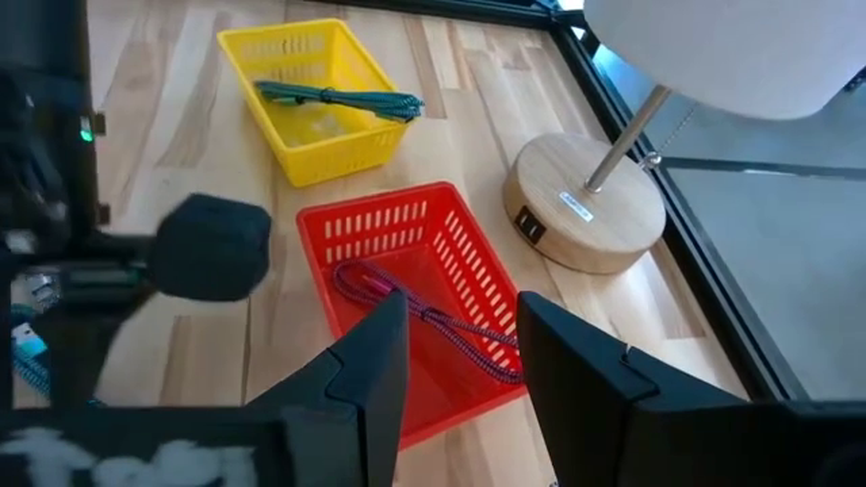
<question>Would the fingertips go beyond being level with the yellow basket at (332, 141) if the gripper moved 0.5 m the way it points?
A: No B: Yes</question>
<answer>B</answer>
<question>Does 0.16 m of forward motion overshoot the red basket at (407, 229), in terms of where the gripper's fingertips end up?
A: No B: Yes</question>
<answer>A</answer>
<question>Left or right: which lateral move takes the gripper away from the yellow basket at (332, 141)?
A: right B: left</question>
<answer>A</answer>
